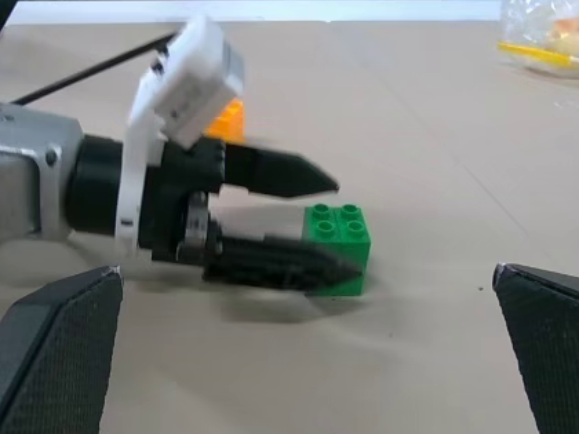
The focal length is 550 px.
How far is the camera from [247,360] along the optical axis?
0.799 ft

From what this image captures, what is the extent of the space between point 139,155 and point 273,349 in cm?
10.6

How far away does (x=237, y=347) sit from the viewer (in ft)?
0.814

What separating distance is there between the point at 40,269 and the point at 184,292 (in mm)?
79

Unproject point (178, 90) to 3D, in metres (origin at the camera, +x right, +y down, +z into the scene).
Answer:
(-0.044, -0.050, 0.212)

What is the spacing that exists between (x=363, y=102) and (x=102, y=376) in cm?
44.6

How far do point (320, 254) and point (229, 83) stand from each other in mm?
94

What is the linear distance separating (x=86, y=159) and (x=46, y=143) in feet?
0.060

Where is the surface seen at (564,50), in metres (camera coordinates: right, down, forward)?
(0.299, -0.182, 0.611)

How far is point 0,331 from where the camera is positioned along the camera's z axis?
0.221ft

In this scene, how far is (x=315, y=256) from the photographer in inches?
10.31

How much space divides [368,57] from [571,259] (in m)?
0.358

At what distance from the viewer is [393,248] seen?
0.318 meters

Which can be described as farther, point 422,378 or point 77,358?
point 422,378

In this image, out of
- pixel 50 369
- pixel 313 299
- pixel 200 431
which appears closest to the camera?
pixel 50 369

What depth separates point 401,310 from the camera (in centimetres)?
27.7

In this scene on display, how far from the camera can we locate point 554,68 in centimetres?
60.5

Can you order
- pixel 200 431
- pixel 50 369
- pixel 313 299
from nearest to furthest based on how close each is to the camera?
pixel 50 369 → pixel 200 431 → pixel 313 299

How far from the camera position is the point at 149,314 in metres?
0.260

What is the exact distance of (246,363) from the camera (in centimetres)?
24.2

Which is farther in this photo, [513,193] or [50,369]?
[513,193]

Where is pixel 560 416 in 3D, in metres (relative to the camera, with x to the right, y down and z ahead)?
(0.041, 0.030, 0.084)

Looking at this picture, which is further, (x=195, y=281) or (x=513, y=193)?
(x=513, y=193)
